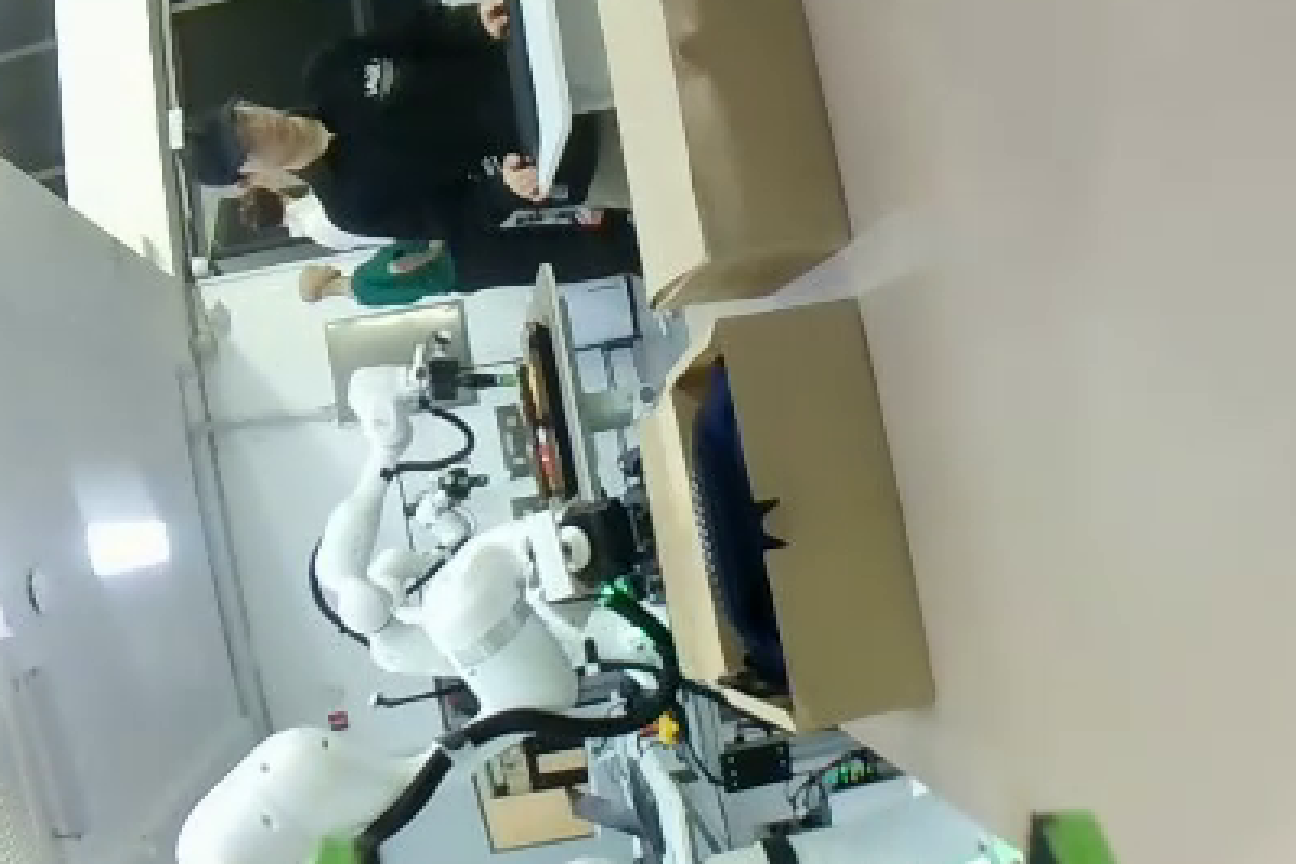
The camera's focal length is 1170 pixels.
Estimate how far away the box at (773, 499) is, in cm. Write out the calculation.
True size ≈ 23.4 cm
Opposite edges: (739, 316), (815, 725)
Apparent size = √((815 - 739)² + (725 - 316)²) = 416 px
Distance = focal length × true size / apparent size = 1170 × 23.4 / 416 = 65.8 cm
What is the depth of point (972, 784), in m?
0.624
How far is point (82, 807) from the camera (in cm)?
356.6
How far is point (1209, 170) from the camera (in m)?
0.325
